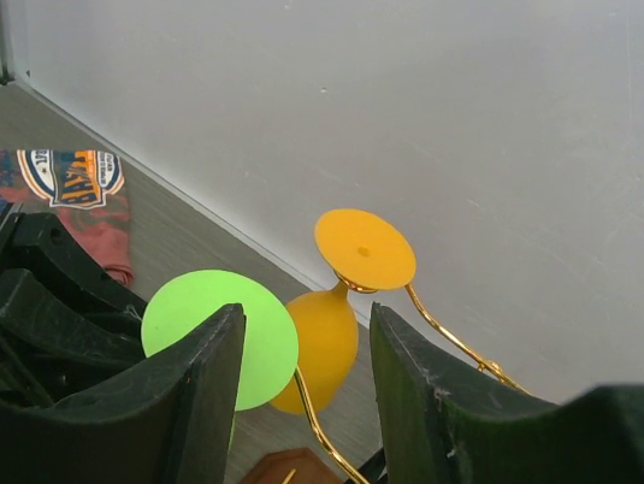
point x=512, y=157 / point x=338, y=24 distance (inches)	8.3
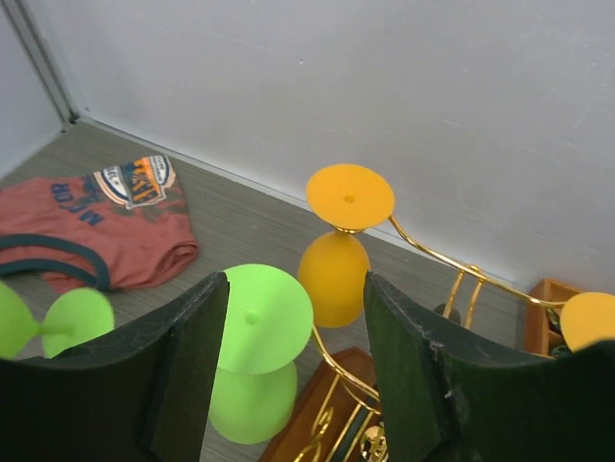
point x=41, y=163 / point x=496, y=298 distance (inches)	30.6
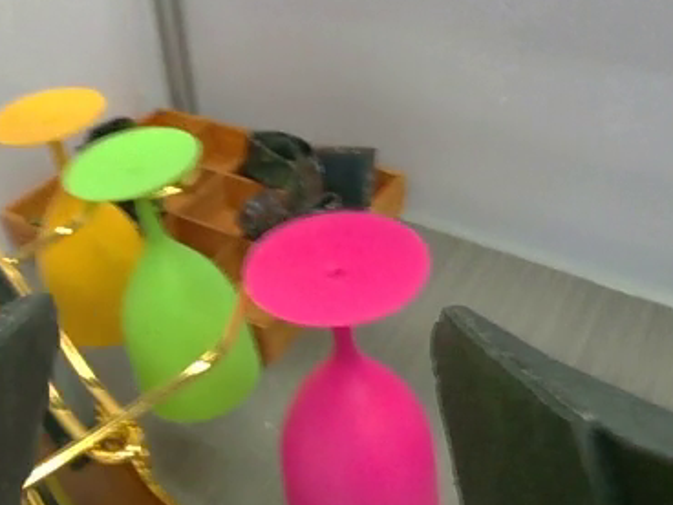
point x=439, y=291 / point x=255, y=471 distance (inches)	9.8
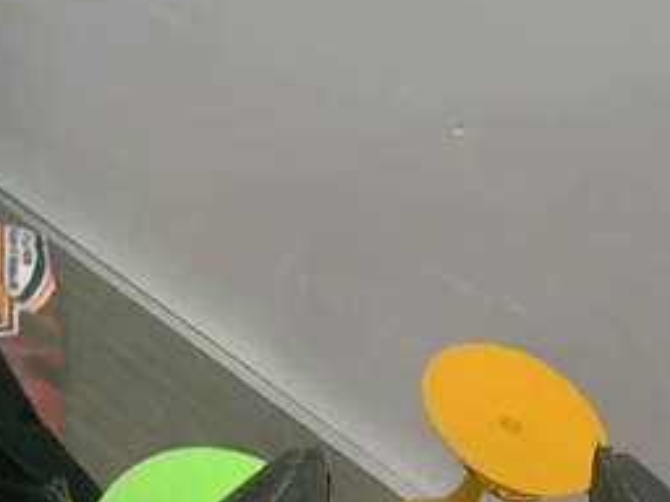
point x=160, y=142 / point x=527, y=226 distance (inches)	10.3
